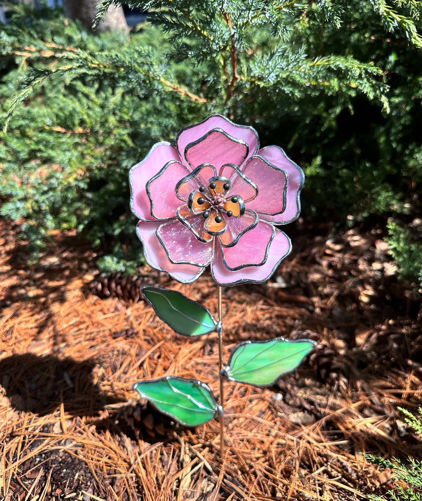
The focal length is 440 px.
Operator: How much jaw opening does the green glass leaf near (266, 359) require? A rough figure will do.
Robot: 0.04 meters
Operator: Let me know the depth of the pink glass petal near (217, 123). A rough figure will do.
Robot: 0.35 meters
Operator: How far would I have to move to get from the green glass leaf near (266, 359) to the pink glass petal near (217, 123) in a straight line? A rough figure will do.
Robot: 0.20 meters
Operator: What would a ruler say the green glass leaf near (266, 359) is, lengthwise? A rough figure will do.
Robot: 0.08 meters
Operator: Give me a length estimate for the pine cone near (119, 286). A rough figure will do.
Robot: 0.08 meters
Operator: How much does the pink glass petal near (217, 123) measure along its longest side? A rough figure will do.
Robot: 0.06 meters
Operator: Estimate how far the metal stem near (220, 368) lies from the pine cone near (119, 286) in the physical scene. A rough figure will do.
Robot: 0.23 meters
